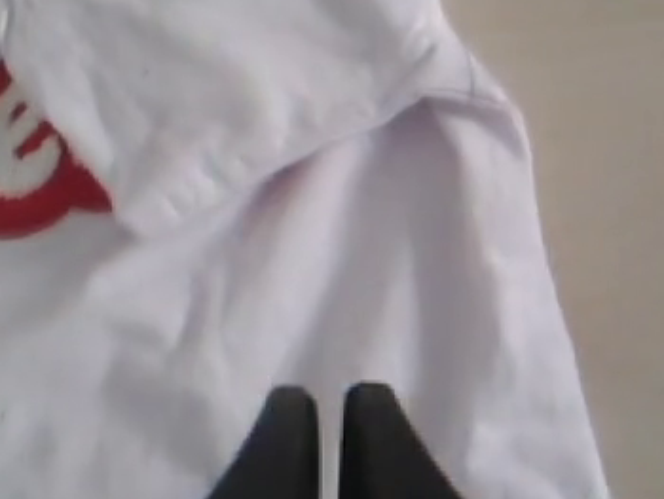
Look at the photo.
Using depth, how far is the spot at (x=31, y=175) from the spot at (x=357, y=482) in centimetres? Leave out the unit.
21.3
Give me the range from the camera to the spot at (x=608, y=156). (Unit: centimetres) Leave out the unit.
24.4
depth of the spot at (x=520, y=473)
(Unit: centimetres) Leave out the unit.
22.4
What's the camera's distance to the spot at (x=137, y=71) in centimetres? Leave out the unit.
26.5
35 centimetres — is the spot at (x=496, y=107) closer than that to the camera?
yes
